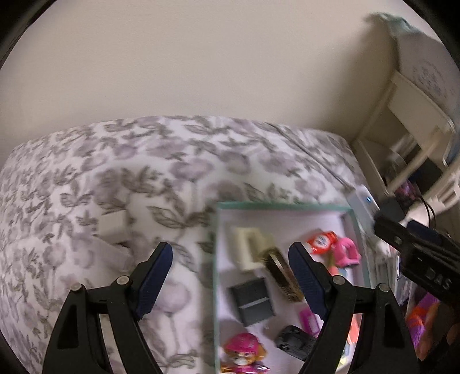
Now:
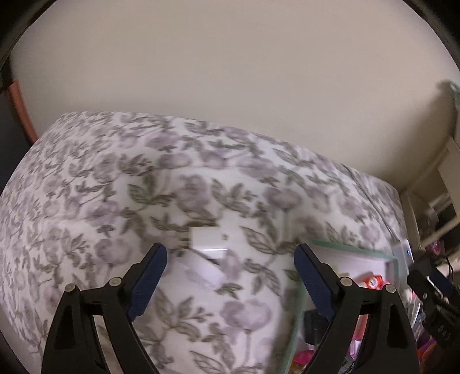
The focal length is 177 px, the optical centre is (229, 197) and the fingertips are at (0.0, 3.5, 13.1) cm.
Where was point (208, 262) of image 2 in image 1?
[117, 247]
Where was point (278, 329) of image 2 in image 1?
[203, 309]
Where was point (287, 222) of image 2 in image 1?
[196, 192]
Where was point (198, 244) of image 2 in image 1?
[103, 231]
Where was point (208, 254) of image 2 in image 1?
[114, 239]
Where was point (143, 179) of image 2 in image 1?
[70, 185]
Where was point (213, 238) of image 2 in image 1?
[117, 222]
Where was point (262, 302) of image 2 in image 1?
[178, 281]
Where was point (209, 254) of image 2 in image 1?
[114, 238]
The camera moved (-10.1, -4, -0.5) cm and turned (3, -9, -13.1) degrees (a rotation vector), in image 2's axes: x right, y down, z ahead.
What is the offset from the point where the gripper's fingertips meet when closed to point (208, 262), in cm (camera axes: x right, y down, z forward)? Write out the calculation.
In image 1: (117, 247)
Lens distortion: too large to triangulate
Depth by eye ≈ 18.7 cm
Right of the camera ≈ -2.3 cm
Down from the camera ≈ 7.2 cm
Offset = (right, down, depth) − fingertips = (-2.3, 7.2, 18.7) − (0.0, 3.5, 13.1) = (-2.3, 3.7, 5.6) cm
Between the fingers? no
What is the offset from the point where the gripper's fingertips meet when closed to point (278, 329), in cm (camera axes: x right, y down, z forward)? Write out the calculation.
In image 1: (203, 309)
Lens distortion: too large to triangulate
Depth by eye ≈ 18.3 cm
Right of the camera ≈ 6.6 cm
Down from the camera ≈ 17.7 cm
Offset = (right, down, depth) − fingertips = (6.6, 17.7, 18.3) − (0.0, 3.5, 13.1) = (6.6, 14.2, 5.2) cm
Between the fingers? no
